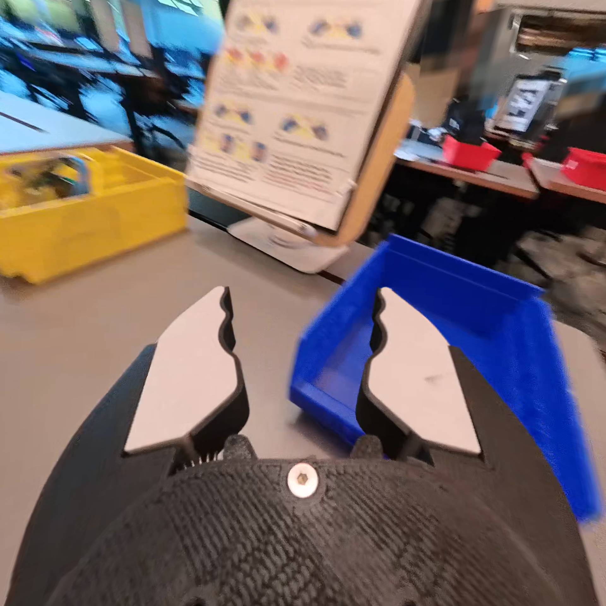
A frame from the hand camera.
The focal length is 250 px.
> Which one's nearer, the surface at (19, 84) or the surface at (46, 566)?
surface at (46, 566)
> Please report the distance between the lens and the surface at (559, 194). Give it in centimetres. Roughly is fine. Leave out the unit.
122
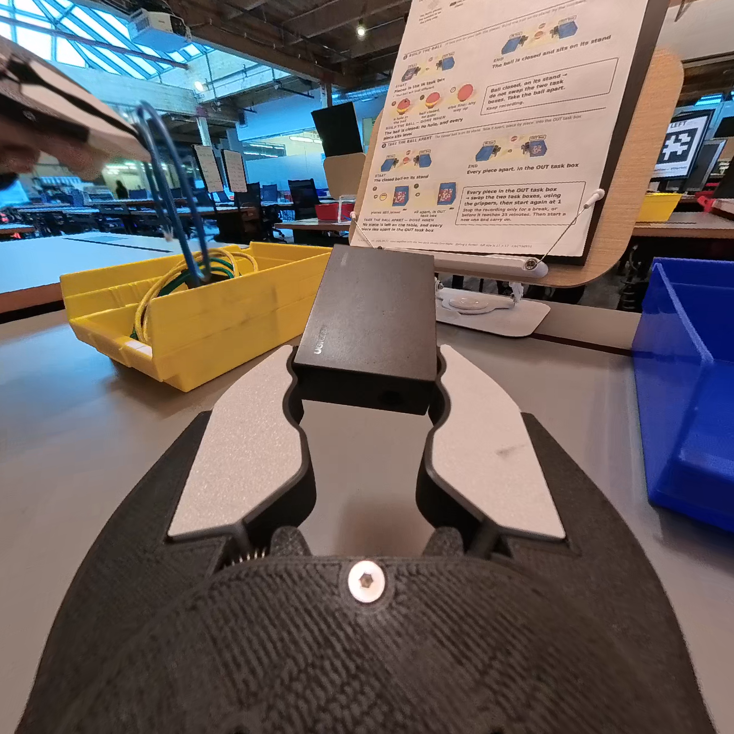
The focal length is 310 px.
> Which one's nearer, the surface at (697, 585) or the surface at (454, 384)?
surface at (454, 384)
> Please report the distance between the lens and the surface at (637, 393). Give it in centimetres. Roughly is fine. Leave out the unit.
29
